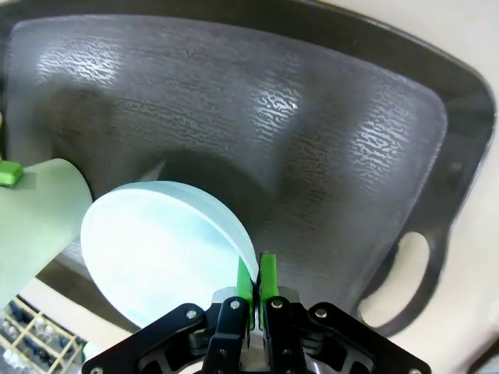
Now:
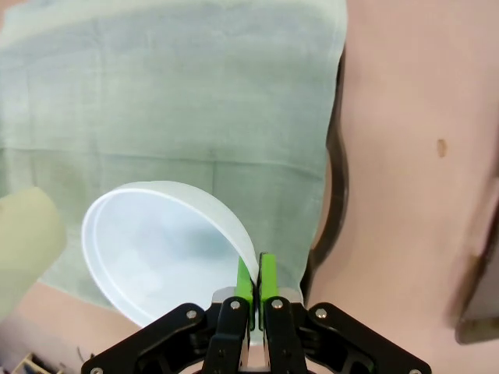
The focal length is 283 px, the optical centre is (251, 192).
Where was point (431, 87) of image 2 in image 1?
out of view
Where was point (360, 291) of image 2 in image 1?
hidden
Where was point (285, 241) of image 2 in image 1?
hidden
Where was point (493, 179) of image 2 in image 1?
out of view
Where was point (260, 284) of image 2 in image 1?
on the gripper
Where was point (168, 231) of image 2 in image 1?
hidden
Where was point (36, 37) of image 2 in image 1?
out of view
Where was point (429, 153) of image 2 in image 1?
out of view
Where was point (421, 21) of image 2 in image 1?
out of view
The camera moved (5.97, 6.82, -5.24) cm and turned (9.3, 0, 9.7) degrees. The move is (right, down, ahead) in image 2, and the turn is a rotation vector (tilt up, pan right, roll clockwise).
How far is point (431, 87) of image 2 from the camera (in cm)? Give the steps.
In image 1: out of view, so can't triangulate
Depth ≈ 18.8 cm
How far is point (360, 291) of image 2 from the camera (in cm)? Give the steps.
In image 1: hidden, so can't triangulate
Depth ≈ 24.8 cm
